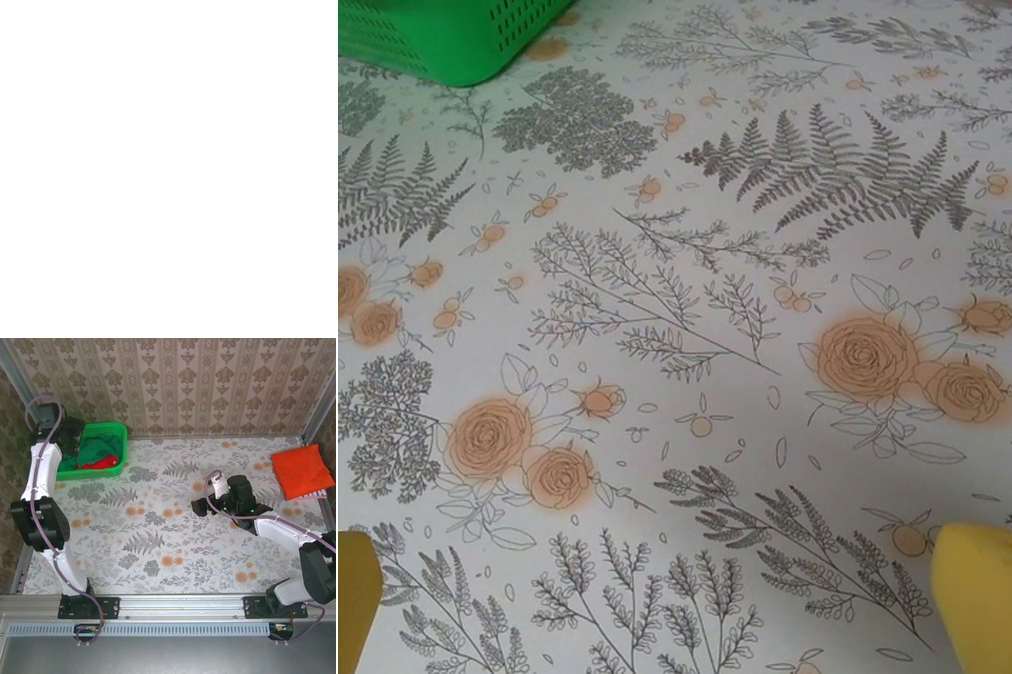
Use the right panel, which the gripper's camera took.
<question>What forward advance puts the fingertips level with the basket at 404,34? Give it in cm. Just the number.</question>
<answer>35.2</answer>
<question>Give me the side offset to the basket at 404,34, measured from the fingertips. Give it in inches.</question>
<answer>left 6.4</answer>
